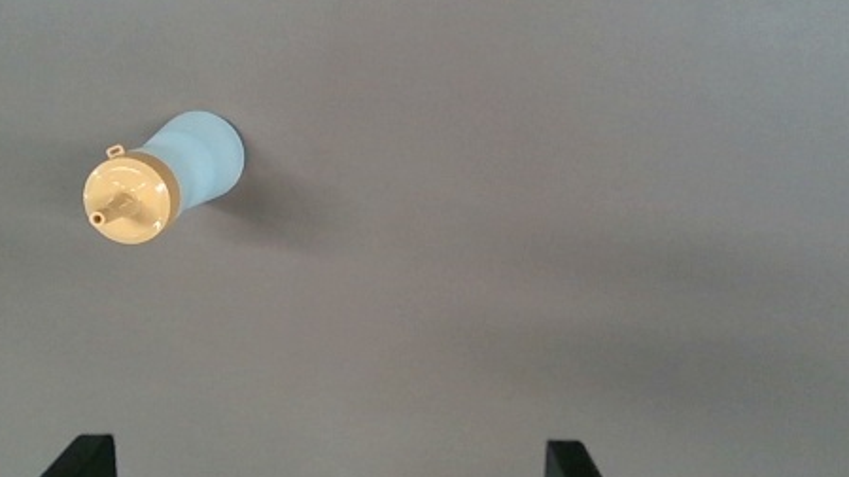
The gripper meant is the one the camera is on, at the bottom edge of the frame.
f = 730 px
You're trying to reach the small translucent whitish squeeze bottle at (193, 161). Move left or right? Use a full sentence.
Compared with the jaws, the small translucent whitish squeeze bottle at (193, 161) is off to the left.
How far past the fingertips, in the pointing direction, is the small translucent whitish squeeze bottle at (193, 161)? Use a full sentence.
In the pointing direction, the distance still to close between the jaws and the small translucent whitish squeeze bottle at (193, 161) is 33.5 cm.
